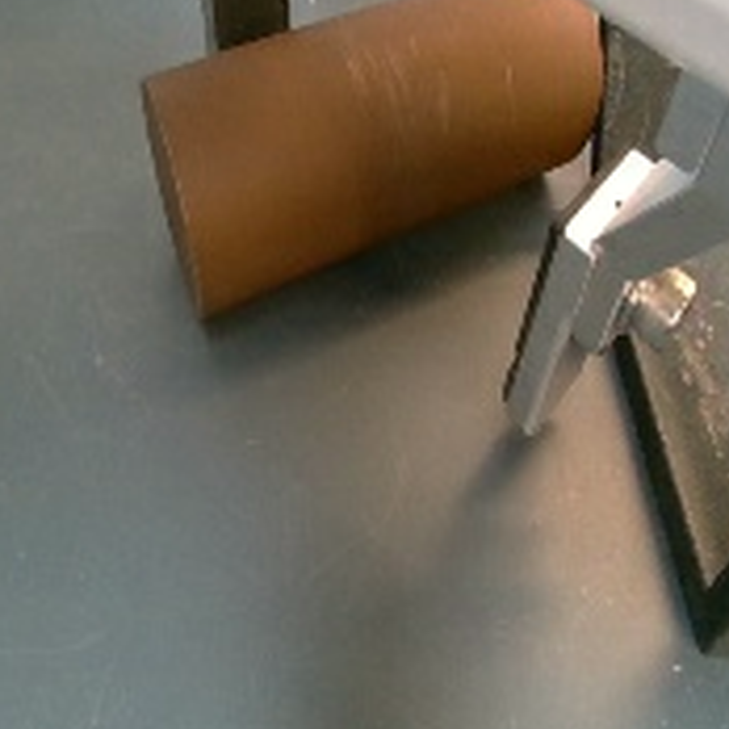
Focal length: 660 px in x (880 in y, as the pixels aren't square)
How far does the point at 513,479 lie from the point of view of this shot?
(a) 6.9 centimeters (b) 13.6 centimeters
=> b
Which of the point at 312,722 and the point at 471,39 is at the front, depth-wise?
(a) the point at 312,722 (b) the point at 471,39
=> a
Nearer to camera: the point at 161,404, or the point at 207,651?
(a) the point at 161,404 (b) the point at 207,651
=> b
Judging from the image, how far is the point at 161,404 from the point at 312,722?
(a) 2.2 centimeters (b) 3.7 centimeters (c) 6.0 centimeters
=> c
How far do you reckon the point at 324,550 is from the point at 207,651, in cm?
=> 2.6 centimeters.
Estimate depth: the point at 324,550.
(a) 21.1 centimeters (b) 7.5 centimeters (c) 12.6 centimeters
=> c
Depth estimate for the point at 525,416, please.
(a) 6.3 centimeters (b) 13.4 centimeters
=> b
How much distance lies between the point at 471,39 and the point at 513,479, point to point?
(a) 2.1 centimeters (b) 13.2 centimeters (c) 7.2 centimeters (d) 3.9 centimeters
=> c
